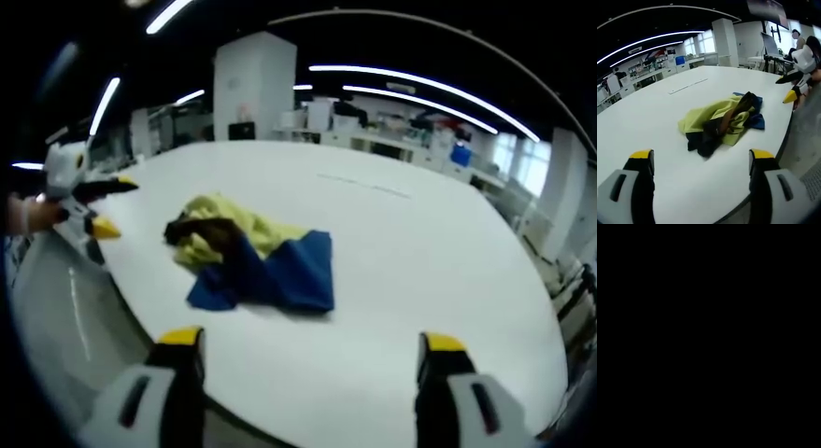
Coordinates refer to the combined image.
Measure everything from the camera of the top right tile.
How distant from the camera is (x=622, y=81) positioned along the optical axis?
1.57 meters

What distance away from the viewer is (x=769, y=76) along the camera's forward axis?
0.61 m

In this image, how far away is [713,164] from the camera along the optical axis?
184 millimetres

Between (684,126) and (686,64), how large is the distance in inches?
102.36

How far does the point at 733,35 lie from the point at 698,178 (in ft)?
17.19

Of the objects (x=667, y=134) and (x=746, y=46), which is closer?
(x=667, y=134)

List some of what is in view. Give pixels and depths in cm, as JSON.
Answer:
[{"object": "white table", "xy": [640, 121], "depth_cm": 35.0}, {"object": "thin strip", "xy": [688, 85], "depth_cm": 62.8}]

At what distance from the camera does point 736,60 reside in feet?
13.84

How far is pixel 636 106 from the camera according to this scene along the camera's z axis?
19.50 inches

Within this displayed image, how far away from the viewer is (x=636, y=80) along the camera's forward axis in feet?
6.32

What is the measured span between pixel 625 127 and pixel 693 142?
361 mm

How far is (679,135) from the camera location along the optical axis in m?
0.27

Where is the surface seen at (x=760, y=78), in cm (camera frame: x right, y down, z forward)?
(36.6, -23.2, 59.4)

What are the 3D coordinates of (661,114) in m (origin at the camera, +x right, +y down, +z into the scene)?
(-0.199, 0.010, 0.378)

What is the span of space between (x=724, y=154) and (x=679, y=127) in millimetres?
160

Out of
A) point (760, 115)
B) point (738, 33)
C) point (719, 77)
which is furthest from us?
point (738, 33)

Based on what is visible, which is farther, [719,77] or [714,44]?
[714,44]

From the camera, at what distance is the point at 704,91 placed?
1.660 ft
